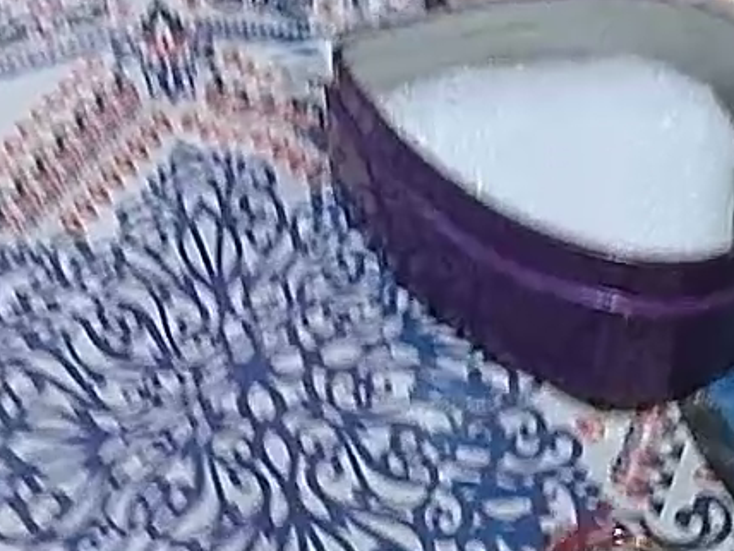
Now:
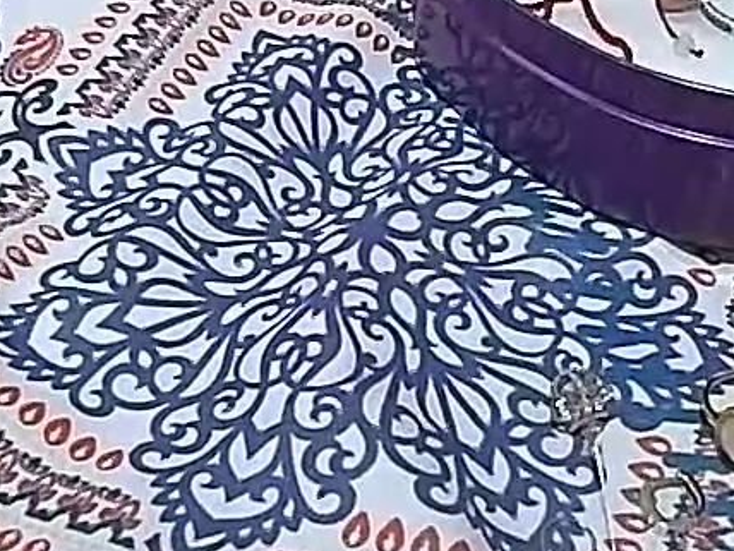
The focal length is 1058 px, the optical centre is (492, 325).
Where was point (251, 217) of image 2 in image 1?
[144, 346]
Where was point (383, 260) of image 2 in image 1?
[261, 403]
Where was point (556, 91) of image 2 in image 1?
[449, 233]
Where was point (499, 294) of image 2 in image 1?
[377, 443]
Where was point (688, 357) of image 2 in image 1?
[563, 518]
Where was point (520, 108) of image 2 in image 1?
[422, 243]
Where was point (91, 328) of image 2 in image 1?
out of view
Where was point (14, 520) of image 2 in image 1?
out of view
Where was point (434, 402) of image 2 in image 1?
out of view
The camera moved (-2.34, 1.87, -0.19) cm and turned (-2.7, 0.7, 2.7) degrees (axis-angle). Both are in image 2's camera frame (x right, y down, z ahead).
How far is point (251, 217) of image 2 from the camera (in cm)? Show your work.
Match in image 1: (144, 346)
Lens distortion: too large to triangulate
Estimated depth ≈ 19.5 cm
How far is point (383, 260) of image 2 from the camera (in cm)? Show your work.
Match in image 1: (261, 403)
Lens distortion: small
With the camera's turn undone = (261, 403) rotated by (2.7, -0.7, -2.7) degrees = (251, 364)
Shift in x = 251 − 383 = -132 px
Pixels from centre = 251 − 492 = -241 px
Depth = (focal length × move right − pixels from centre × move ahead) / shift = (1058 × (-2.34) − (-241) × (-0.19)) / (-132) = (-2475.72 − 45.79) / (-132) = -2521.51 / (-132) = 19.1 cm
